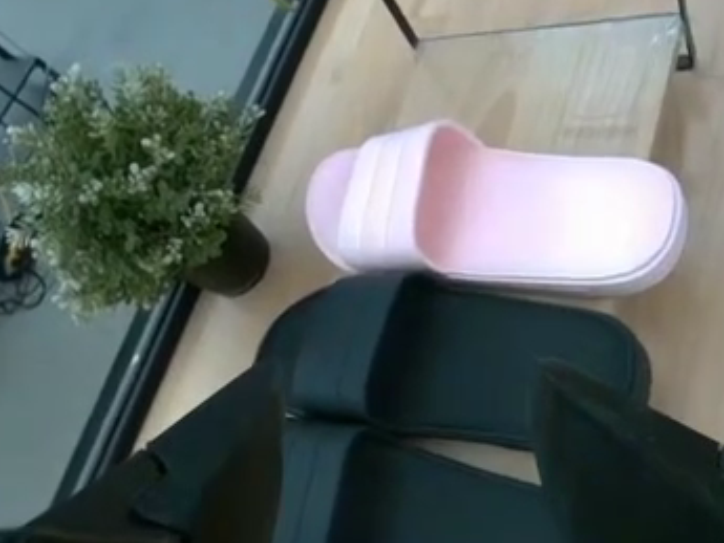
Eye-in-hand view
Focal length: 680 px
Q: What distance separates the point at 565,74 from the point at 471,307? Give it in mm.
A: They're about 182 mm apart.
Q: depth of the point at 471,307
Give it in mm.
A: I'd say 394 mm.
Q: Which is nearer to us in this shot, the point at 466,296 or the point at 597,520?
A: I'd say the point at 597,520.
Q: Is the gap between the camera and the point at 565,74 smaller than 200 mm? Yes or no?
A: No.
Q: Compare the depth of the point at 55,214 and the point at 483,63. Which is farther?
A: The farther one is the point at 483,63.
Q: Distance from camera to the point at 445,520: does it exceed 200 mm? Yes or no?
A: Yes.
